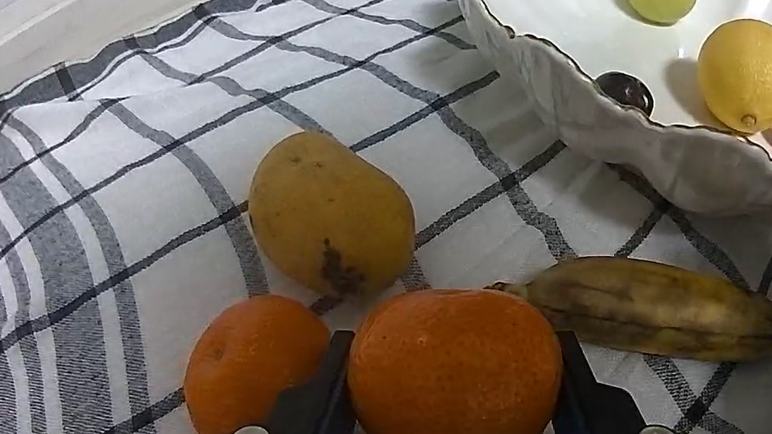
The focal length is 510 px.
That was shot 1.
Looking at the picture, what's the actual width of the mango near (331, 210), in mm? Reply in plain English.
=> The width of the mango near (331, 210) is 46 mm.
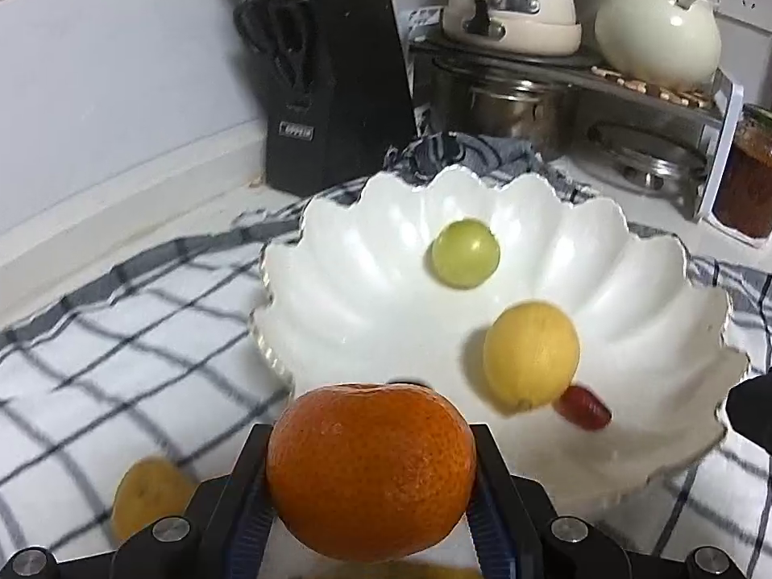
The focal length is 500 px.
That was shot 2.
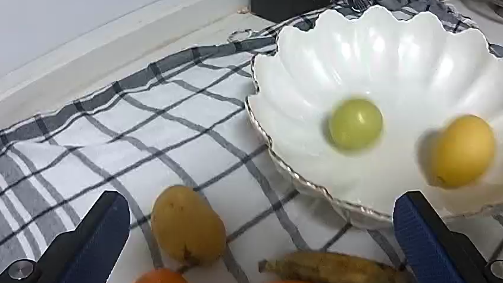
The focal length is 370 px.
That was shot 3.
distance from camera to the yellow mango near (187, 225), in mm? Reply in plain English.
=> As far as I can tell, the yellow mango near (187, 225) is 246 mm from the camera.
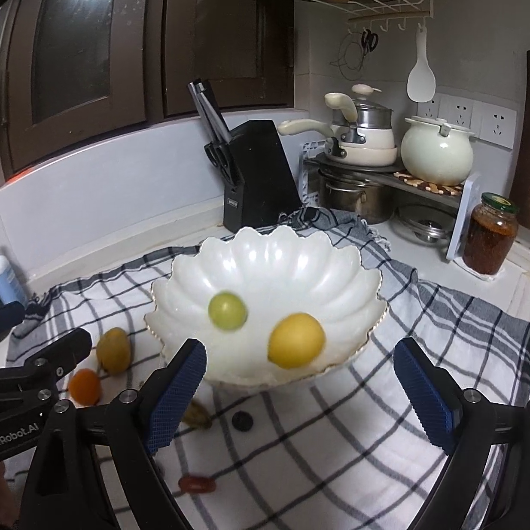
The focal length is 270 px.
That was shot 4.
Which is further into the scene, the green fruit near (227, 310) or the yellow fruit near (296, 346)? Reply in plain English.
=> Of the green fruit near (227, 310) and the yellow fruit near (296, 346), the one farther from the camera is the green fruit.
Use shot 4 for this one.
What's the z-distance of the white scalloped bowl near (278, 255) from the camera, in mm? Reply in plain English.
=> The z-distance from the camera to the white scalloped bowl near (278, 255) is 416 mm.
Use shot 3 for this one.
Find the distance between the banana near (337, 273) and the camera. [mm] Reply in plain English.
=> Relative to the camera, the banana near (337, 273) sits at a depth of 220 mm.
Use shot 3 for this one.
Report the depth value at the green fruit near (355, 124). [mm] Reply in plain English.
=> The estimated depth of the green fruit near (355, 124) from the camera is 311 mm.
